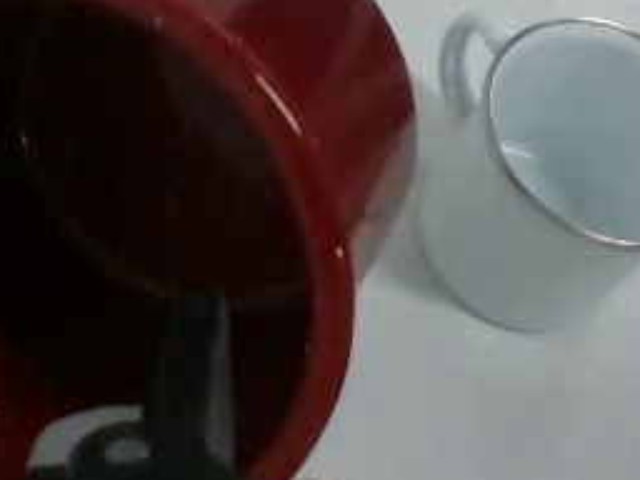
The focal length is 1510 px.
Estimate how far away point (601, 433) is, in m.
0.503
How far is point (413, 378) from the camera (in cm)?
49.3
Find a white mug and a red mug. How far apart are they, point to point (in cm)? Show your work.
White mug: at (586, 163), depth ≈ 52.7 cm
Red mug: at (13, 143), depth ≈ 29.4 cm
Gap in the image plane ≈ 15.5 cm
Depth gap = 52.7 − 29.4 = 23.3 cm
Total distance = √(gap in the image plane² + depth gap²) = √(15.5² + 23.3²) = 28.0 cm
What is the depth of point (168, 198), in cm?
29.4
